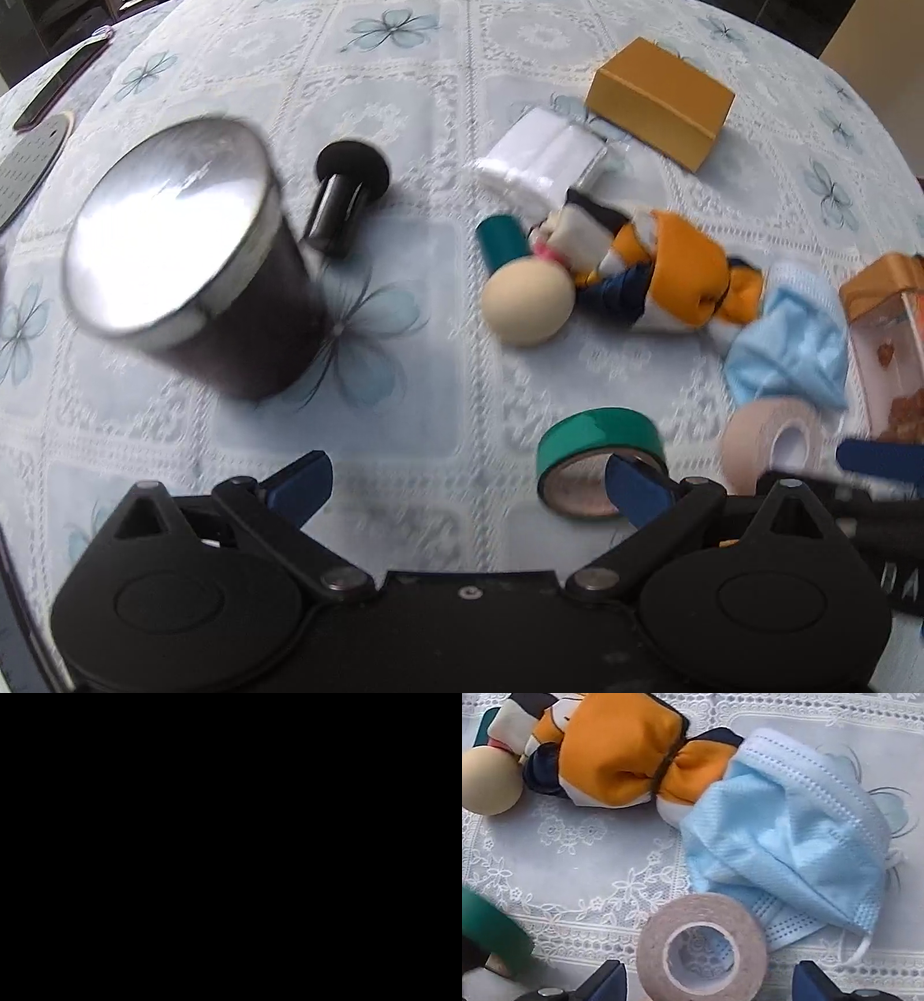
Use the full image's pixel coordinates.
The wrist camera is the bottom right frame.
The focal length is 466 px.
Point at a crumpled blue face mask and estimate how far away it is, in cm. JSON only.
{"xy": [790, 831], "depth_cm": 17.9}
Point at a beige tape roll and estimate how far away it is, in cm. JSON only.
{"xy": [703, 956], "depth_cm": 17.8}
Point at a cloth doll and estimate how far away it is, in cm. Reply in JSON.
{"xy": [610, 751], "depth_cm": 18.7}
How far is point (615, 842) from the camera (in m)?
0.221
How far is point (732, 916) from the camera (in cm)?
17.2
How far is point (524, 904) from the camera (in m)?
0.215
